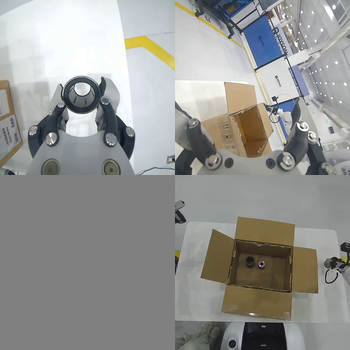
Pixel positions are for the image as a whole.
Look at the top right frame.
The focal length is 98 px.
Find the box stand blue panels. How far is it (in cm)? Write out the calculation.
Location: (264, 42)
Edge pixels: (253, 22), (270, 61)
Span in pixels = √((270 - 253)² + (61 - 22)²) = 43 px
True span ≈ 145.3 cm
Depth = focal length × true span / span in pixels = 98 × 145.3 / 43 = 331.1 cm
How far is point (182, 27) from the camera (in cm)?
127.2
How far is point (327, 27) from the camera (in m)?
3.882
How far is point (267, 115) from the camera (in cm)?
74.6
